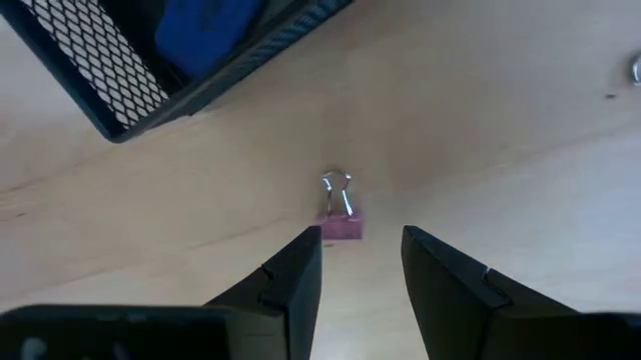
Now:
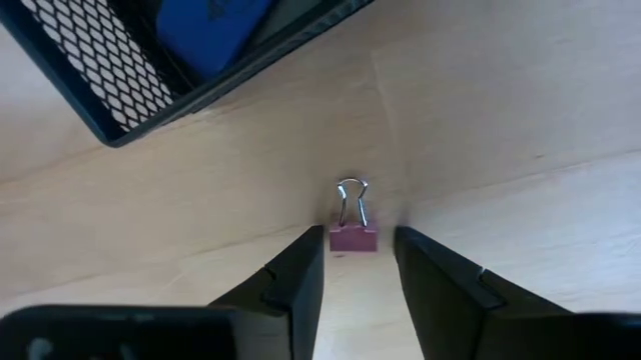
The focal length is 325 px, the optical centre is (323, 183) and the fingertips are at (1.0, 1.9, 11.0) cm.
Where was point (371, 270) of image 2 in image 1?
[359, 257]
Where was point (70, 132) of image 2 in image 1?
[84, 137]
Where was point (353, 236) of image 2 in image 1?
[340, 225]
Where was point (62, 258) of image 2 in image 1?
[78, 253]
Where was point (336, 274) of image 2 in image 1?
[327, 263]
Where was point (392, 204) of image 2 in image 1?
[373, 194]
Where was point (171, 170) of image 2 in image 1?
[173, 167]
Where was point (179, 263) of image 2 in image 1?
[184, 256]
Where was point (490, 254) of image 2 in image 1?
[469, 239]
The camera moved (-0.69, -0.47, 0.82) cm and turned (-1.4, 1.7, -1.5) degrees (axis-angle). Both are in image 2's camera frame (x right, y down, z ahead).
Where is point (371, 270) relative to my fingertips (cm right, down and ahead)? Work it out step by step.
In image 1: (359, 257)
Lens distortion: small
Corrected for the turn = (359, 257) rotated by (1.4, -1.7, 1.5) degrees = (347, 249)
Disparity in x = 347 - 371 = -24 px
Pixels from centre = 347 - 323 = 24 px
Depth = (focal length * move right - pixels from centre * move ahead) / disparity = (325 * (-0.69) - 24 * 0.82) / (-24) = (-224.25 - 19.68) / (-24) = -243.93 / (-24) = 10.2 cm
Right of the camera = (x - centre x) * depth / focal length = (371 - 323) * 10.2 / 325 = 1.5 cm
Down from the camera = (y - centre y) * depth / focal length = (270 - 183) * 10.2 / 325 = 2.7 cm
Offset = (right, down, depth) - fingertips = (1.5, 2.7, 10.2) - (1.0, 1.9, 11.0) = (0.5, 0.8, -0.8) cm
Between the fingers? yes
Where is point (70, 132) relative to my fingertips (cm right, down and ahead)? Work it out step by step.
In image 1: (84, 137)
Lens distortion: small
Corrected for the turn = (84, 137) rotated by (1.4, -1.7, 1.5) degrees = (69, 121)
Disparity in y = 121 - 132 = -11 px
Pixels from centre = 121 - 183 = -62 px
Depth = (focal length * move down - pixels from centre * move ahead) / disparity = (325 * (-0.47) - (-62) * 0.82) / (-11) = (-152.75 - (-50.84)) / (-11) = -101.91 / (-11) = 9.3 cm
Right of the camera = (x - centre x) * depth / focal length = (70 - 323) * 9.3 / 325 = -7.2 cm
Down from the camera = (y - centre y) * depth / focal length = (132 - 183) * 9.3 / 325 = -1.5 cm
Offset = (right, down, depth) - fingertips = (-7.2, -1.5, 9.3) - (1.0, 1.9, 11.0) = (-8.2, -3.4, -1.7) cm
Between the fingers? no
